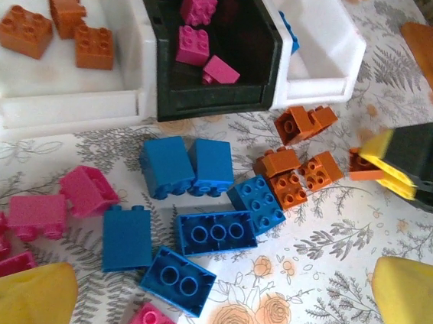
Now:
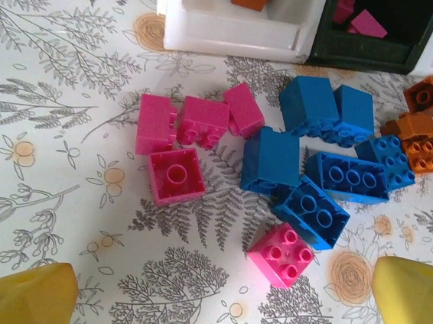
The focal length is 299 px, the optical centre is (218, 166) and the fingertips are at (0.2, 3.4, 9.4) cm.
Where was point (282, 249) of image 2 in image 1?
out of view
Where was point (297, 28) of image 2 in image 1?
[135, 94]
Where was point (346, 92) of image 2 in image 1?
[202, 146]
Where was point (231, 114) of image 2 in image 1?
[69, 203]
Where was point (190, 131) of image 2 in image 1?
[19, 235]
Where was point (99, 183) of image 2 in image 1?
out of view
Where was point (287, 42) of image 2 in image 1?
[128, 109]
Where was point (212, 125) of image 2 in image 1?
[44, 223]
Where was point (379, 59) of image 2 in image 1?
[234, 103]
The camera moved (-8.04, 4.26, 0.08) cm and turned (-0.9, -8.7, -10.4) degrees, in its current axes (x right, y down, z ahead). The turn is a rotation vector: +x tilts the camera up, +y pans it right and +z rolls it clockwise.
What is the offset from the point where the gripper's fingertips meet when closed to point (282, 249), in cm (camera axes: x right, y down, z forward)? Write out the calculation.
Same point in image 1: out of view, so can't triangulate
Depth by eye ≈ 20.1 cm
Right of the camera = (x - centre x) · depth / focal length = (282 - 218) · 20.1 / 299 = 4.3 cm
Down from the camera = (y - centre y) · depth / focal length = (249 - 166) · 20.1 / 299 = 5.6 cm
Offset = (right, down, depth) - fingertips = (4.3, 5.6, 20.1) - (0.2, 3.4, 9.4) = (4.1, 2.2, 10.7) cm
Between the fingers? no
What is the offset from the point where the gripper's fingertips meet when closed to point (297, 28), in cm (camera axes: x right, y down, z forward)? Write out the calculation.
Same point in image 1: (135, 94)
Lens distortion: small
With the camera's turn undone = (135, 94) rotated by (0.9, 8.7, 10.4) degrees = (196, 82)
Shift in x = 196 - 297 = -101 px
Pixels from centre = 196 - 218 = -22 px
Depth = (focal length · move right - pixels from centre · move ahead) / shift = (299 · (-8.04) - (-22) · 0.08) / (-101) = (-2403.96 - (-1.76)) / (-101) = -2402.2 / (-101) = 23.8 cm
Right of the camera = (x - centre x) · depth / focal length = (297 - 218) · 23.8 / 299 = 6.3 cm
Down from the camera = (y - centre y) · depth / focal length = (28 - 166) · 23.8 / 299 = -11.0 cm
Offset = (right, down, depth) - fingertips = (6.3, -11.0, 23.8) - (0.2, 3.4, 9.4) = (6.1, -14.4, 14.4) cm
Between the fingers? no
